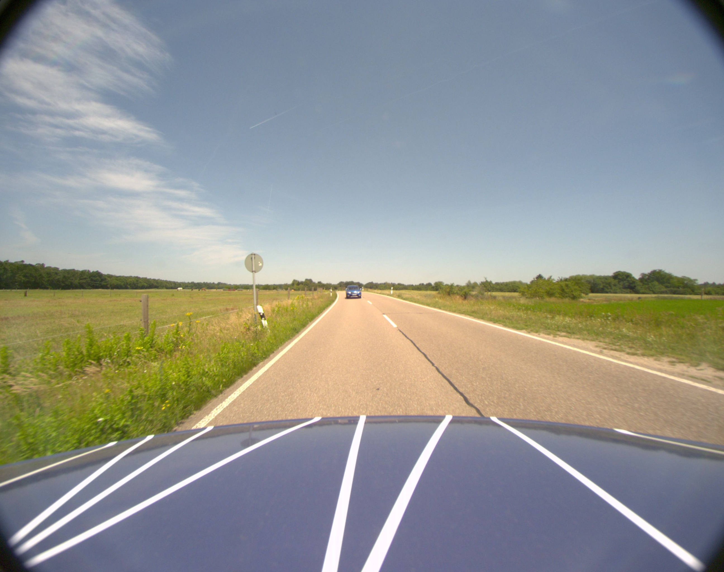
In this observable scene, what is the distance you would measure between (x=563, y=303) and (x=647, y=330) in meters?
33.6

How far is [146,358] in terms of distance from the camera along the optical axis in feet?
16.8

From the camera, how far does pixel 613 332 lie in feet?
23.6

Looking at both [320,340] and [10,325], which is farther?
[10,325]

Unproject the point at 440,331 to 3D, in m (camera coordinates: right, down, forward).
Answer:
(2.60, 1.45, 8.59)

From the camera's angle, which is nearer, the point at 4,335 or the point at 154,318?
the point at 4,335

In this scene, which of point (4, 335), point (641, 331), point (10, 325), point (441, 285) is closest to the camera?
point (641, 331)

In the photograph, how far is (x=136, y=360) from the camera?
4588mm

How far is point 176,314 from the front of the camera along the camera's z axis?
15705mm

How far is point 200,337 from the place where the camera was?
21.9 feet

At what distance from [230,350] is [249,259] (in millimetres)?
3039

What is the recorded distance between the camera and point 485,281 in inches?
1322

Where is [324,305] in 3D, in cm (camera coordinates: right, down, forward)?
(-293, 125, 1939)

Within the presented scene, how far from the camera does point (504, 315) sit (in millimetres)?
10474

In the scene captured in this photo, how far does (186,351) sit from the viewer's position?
5299 mm

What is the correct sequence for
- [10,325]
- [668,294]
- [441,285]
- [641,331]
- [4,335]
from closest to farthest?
[641,331], [4,335], [10,325], [441,285], [668,294]

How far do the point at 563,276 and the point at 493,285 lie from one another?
1995 cm

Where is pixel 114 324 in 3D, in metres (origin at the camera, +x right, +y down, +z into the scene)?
(-11.69, 1.66, 11.92)

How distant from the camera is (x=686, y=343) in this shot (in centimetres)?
593

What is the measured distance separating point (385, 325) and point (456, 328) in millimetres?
2784

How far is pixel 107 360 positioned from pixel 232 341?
2639 mm

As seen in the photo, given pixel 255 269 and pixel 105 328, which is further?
pixel 105 328

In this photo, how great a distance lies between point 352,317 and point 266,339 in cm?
670
